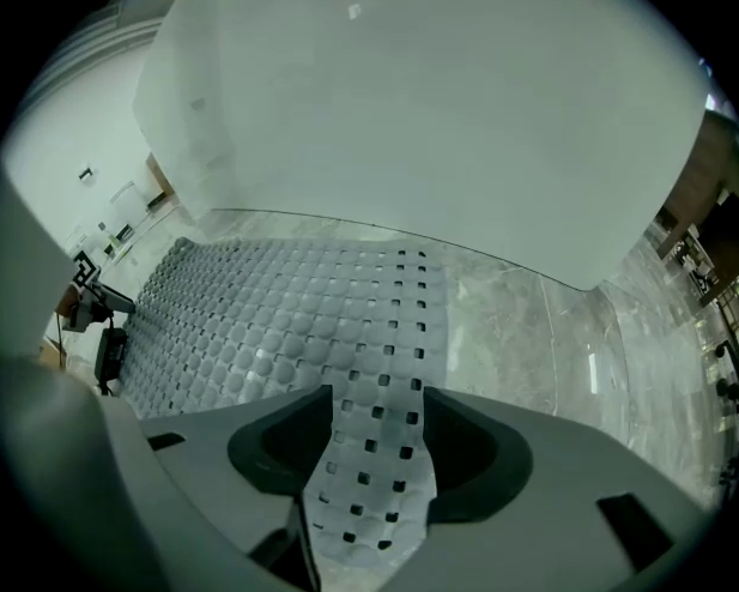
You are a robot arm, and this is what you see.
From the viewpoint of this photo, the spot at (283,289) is 23 cm away.
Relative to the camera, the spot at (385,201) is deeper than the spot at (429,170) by 6 cm.
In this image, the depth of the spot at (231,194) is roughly 40 cm.
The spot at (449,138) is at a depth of 15 cm.
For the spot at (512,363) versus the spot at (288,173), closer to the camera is the spot at (512,363).
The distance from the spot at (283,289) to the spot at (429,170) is 24 cm.
